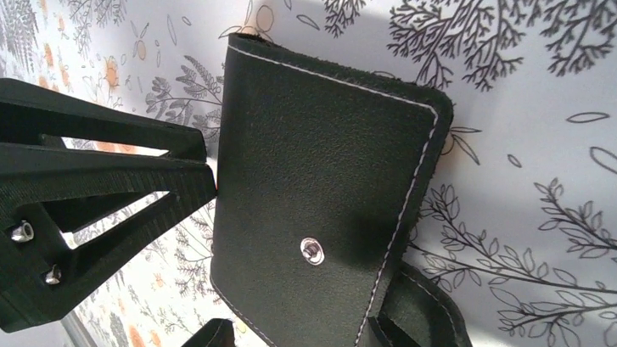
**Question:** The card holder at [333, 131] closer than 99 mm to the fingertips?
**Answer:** Yes

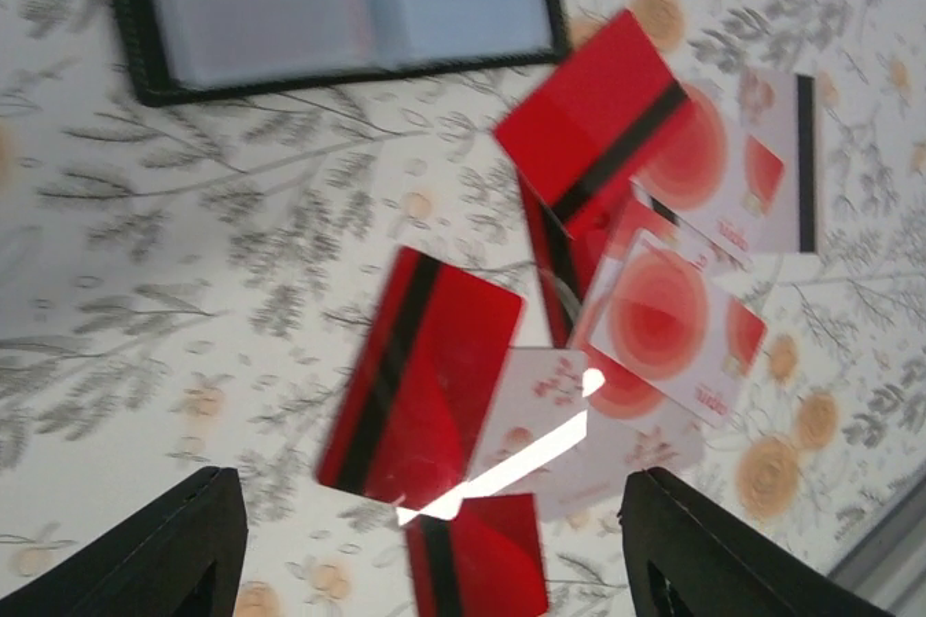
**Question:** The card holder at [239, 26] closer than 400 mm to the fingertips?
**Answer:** Yes

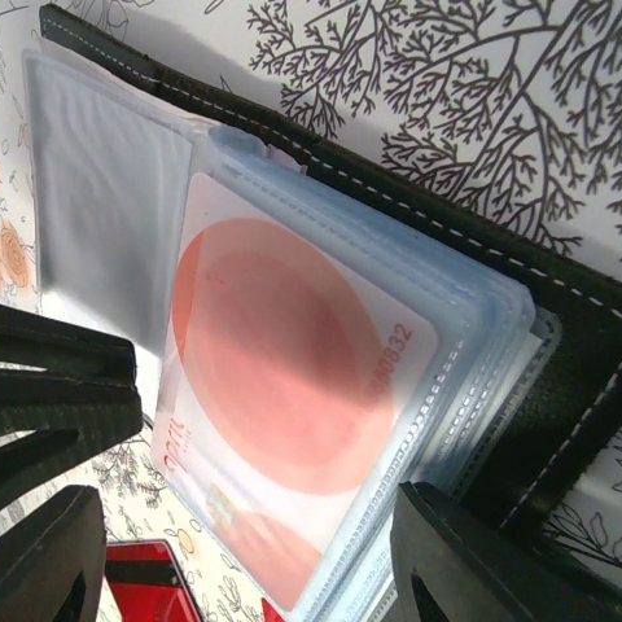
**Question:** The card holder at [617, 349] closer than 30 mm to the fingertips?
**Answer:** No

